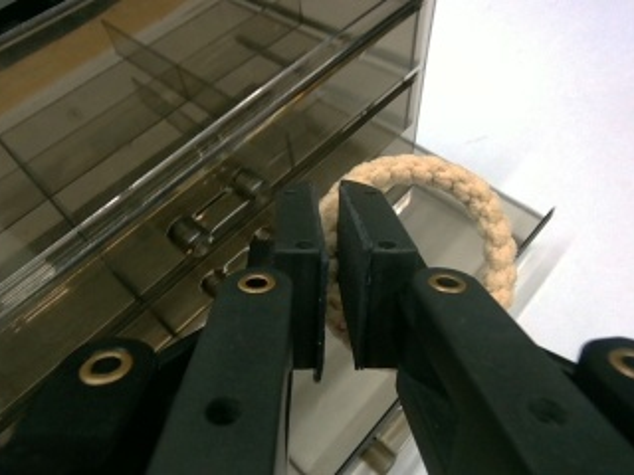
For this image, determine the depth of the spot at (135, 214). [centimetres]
Its depth is about 11.6 cm.
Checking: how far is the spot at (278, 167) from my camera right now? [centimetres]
15.3 cm or so.
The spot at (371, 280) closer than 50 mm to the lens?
No.
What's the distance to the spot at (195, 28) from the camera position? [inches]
Estimated at 8.8 in.
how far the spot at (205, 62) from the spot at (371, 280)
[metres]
Somewhere around 0.179 m.
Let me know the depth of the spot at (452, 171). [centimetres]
The depth is 10.9 cm.
